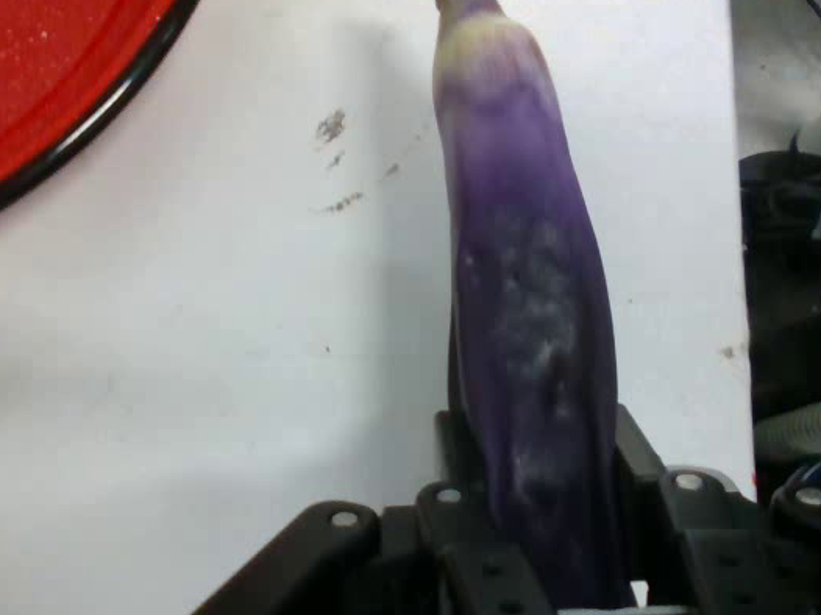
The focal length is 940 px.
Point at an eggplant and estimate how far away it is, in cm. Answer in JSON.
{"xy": [531, 323], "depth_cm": 16.4}
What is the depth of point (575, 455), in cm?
16.0
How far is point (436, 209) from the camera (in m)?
0.231
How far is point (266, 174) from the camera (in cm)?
22.9
